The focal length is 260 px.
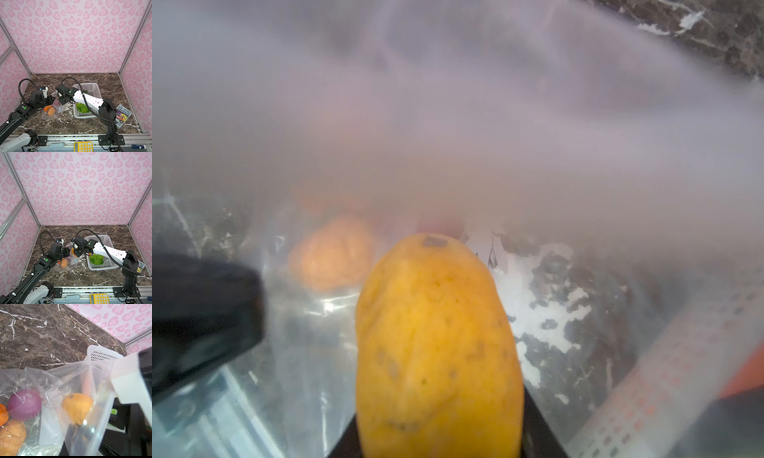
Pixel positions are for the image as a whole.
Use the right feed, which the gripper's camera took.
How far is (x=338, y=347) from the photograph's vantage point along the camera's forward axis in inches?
9.96

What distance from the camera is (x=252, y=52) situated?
293 mm

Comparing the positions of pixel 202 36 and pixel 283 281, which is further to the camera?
pixel 202 36

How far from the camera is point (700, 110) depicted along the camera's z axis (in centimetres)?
24.4

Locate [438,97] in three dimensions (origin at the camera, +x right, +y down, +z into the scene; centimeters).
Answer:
(-2.2, -12.7, 26.7)

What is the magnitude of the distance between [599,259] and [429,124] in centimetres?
20.0

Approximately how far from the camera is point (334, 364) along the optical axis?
252 millimetres

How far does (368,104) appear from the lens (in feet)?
0.896

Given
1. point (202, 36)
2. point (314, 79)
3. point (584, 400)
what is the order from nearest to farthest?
point (584, 400), point (314, 79), point (202, 36)

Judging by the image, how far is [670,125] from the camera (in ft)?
0.803

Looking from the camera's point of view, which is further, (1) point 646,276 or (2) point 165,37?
(2) point 165,37

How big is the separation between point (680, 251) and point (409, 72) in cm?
30.0

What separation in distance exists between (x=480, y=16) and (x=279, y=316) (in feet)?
1.173

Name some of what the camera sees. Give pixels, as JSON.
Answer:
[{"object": "yellow-orange potato", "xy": [438, 341]}]

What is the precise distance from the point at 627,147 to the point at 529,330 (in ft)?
0.587

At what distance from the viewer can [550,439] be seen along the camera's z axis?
62mm

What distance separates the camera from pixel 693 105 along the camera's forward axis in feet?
0.803

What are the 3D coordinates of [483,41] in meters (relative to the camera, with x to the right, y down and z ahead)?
(0.025, -0.179, 0.268)
